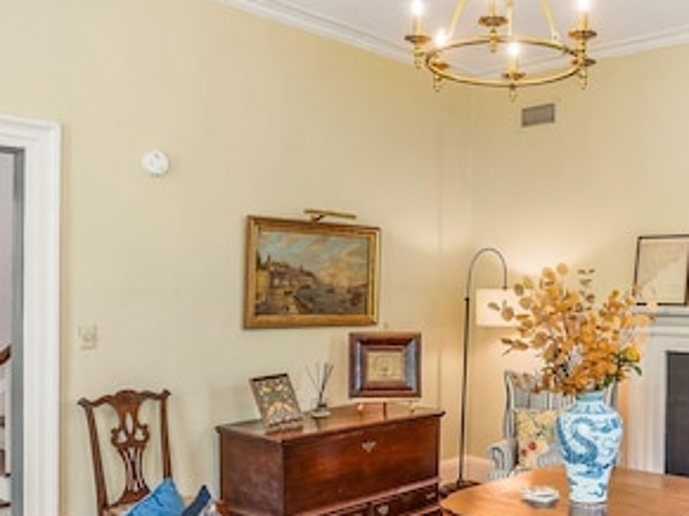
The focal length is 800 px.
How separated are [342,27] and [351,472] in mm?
2809

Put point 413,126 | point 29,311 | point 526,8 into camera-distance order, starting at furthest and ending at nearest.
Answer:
point 413,126 > point 526,8 > point 29,311

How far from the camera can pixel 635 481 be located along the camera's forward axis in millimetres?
3369

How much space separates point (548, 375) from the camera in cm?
315

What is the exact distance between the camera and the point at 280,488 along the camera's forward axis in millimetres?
4272

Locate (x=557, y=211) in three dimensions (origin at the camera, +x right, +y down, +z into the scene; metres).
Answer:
(1.55, -0.34, 5.71)

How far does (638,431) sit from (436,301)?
1.79 meters

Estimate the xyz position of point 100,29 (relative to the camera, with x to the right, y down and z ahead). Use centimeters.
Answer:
(-117, -112, 442)

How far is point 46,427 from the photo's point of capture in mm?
4110

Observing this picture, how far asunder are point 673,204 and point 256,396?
2908 mm

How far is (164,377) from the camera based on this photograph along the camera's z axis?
15.0ft

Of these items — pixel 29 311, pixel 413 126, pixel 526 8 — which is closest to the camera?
pixel 29 311

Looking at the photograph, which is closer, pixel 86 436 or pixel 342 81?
pixel 86 436

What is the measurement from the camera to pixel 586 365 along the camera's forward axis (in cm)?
308

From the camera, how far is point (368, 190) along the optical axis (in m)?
5.60

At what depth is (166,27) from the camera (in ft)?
15.3

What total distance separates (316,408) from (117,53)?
224 cm

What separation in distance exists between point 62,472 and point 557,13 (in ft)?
12.3

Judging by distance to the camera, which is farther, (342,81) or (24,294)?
(342,81)

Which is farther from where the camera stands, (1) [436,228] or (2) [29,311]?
(1) [436,228]

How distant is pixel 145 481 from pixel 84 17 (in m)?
2.37

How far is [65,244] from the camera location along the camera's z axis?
424cm

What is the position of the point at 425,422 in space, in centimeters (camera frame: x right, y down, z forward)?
(52, 105, 503)
